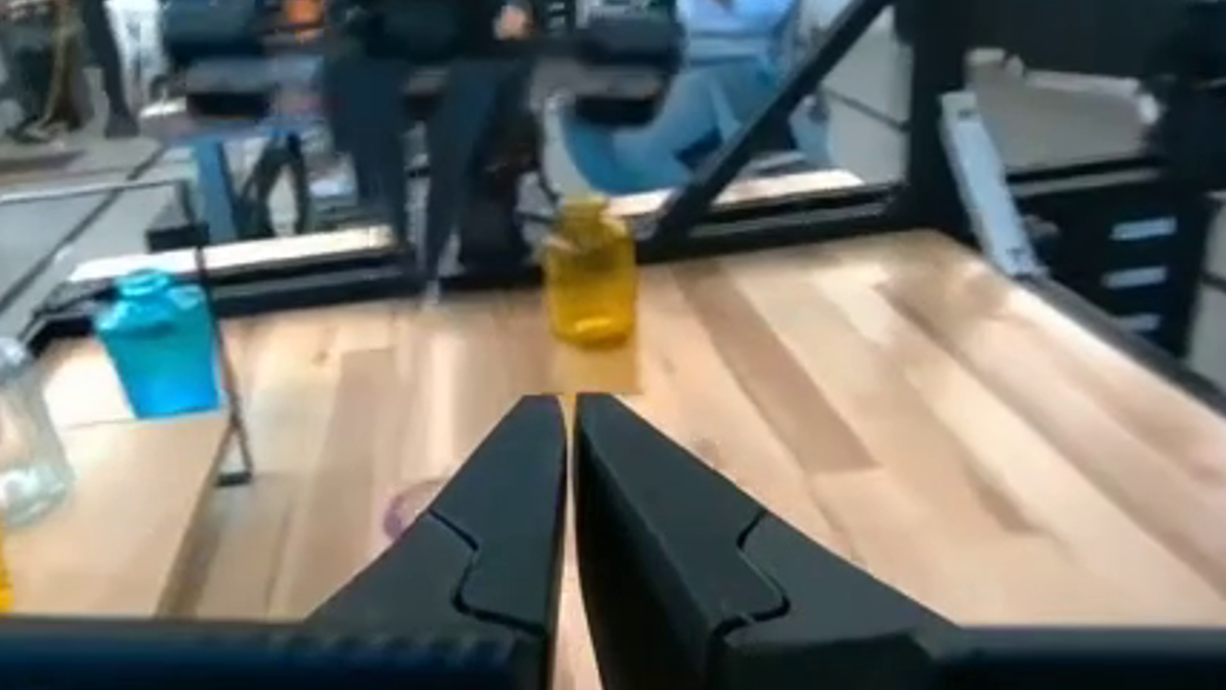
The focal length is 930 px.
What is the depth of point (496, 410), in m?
0.571
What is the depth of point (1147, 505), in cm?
42.4
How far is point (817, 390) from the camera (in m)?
0.550
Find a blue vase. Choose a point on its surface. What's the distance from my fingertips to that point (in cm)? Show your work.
Where the fingertips would meet: pixel (576, 439), depth ~ 11.0 cm
Blue vase: pixel (156, 330), depth ~ 57.3 cm
Ahead = object depth - fingertip depth = 57.3 - 11.0 = 46.3 cm
Right of the fingertips ~ -21.7 cm
Down from the fingertips ~ 1.4 cm
Distance = sqrt(ahead**2 + right**2 + down**2) = sqrt(46.3**2 + (-21.7)**2 + 1.4**2) = 51.2 cm
